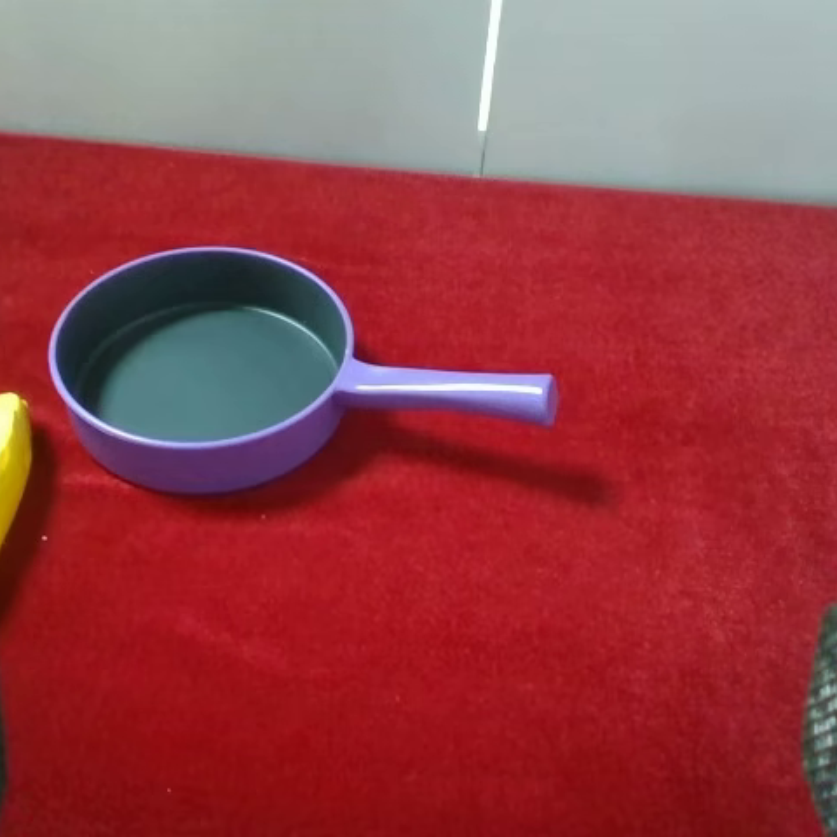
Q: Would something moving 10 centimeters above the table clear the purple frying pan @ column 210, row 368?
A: yep
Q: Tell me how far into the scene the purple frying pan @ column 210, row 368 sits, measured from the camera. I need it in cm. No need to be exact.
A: 55 centimeters
